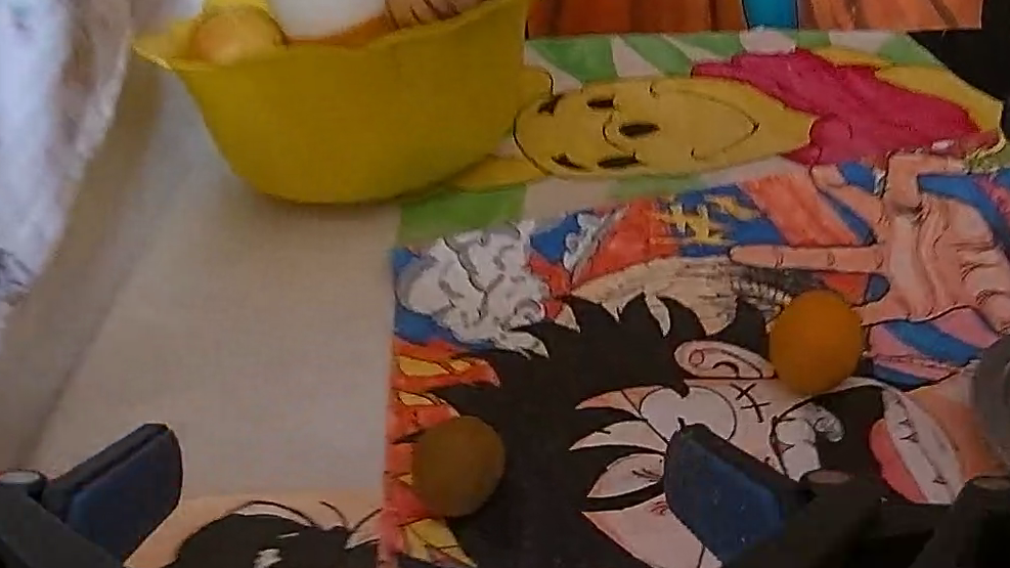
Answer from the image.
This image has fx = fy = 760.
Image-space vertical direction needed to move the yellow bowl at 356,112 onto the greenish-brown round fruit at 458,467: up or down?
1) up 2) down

2) down

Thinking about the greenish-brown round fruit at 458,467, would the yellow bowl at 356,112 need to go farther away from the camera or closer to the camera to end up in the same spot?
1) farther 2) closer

2) closer

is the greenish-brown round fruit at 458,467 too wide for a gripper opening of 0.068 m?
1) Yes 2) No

2) No

